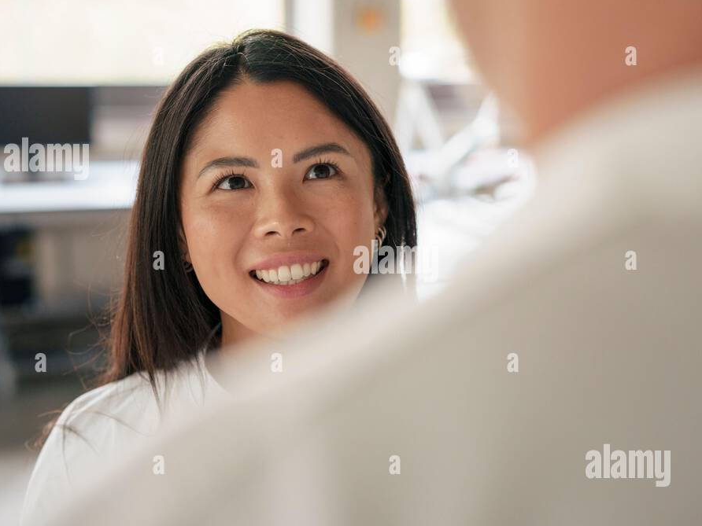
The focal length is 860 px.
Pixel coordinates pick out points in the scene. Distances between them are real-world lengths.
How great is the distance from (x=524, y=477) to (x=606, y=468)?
38mm

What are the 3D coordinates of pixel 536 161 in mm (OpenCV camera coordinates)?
(59, -32, 271)

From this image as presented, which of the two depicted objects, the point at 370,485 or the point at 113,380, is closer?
the point at 370,485

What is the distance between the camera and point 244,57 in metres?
0.88

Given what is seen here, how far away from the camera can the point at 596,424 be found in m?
0.23

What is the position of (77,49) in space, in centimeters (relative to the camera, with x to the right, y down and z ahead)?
(-114, -89, 371)

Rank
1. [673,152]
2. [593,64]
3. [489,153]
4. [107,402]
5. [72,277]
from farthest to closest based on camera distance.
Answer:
[72,277]
[489,153]
[107,402]
[593,64]
[673,152]

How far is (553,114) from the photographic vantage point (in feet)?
0.96

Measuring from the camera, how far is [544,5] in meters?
0.29

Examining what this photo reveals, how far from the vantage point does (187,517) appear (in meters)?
0.23

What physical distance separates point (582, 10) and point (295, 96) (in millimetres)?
591

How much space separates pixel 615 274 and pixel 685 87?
66 millimetres

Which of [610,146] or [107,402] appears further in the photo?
[107,402]

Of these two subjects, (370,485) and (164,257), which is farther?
(164,257)

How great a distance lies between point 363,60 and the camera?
2.71 m

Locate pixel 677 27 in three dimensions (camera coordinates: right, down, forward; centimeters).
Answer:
(11, -8, 28)

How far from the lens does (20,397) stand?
9.82 ft

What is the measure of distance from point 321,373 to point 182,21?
3276 mm

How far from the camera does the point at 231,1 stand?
285cm

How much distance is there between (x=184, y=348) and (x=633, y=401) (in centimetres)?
78

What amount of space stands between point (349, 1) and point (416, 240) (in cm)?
169

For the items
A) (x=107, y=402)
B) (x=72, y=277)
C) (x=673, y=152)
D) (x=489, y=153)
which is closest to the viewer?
(x=673, y=152)

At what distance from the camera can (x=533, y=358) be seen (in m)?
0.23
